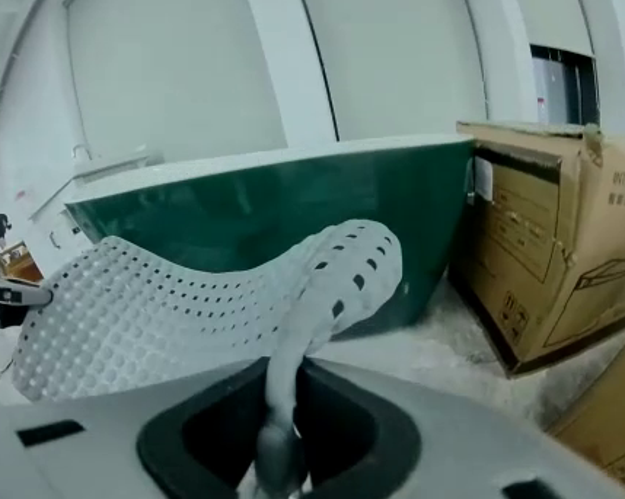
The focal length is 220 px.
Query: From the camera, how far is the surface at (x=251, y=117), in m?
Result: approximately 0.966 meters
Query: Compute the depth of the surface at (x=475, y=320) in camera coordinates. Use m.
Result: approximately 0.616 meters
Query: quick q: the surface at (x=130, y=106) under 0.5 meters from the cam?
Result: no
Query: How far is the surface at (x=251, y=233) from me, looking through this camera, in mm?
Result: approximately 407 millimeters
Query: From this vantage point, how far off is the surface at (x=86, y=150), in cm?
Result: approximately 104.2 centimeters
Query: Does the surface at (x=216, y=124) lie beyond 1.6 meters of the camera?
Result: no
